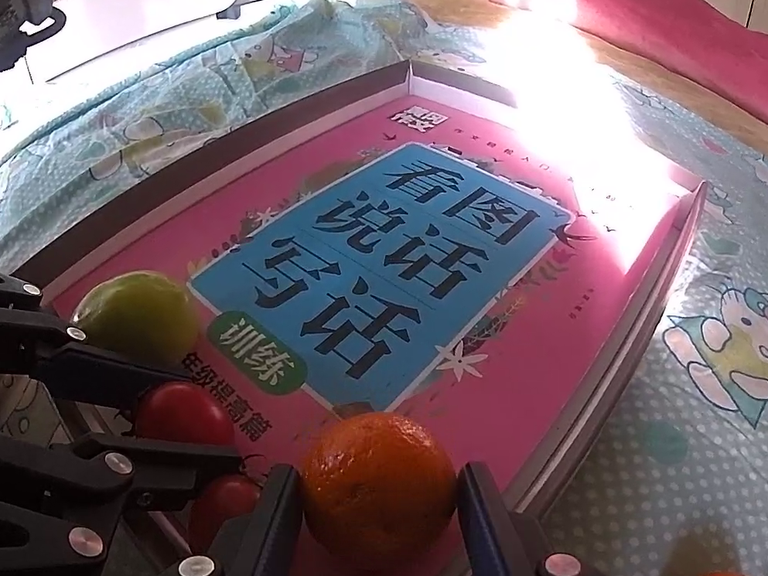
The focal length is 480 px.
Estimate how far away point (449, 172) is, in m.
0.253
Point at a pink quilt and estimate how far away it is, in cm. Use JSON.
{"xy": [635, 10], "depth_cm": 49.6}
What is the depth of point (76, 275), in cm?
19.8
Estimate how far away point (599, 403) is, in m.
0.134
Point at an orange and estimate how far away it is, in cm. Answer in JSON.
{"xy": [377, 477], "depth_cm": 10.7}
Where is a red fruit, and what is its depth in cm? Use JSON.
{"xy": [175, 411], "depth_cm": 13.2}
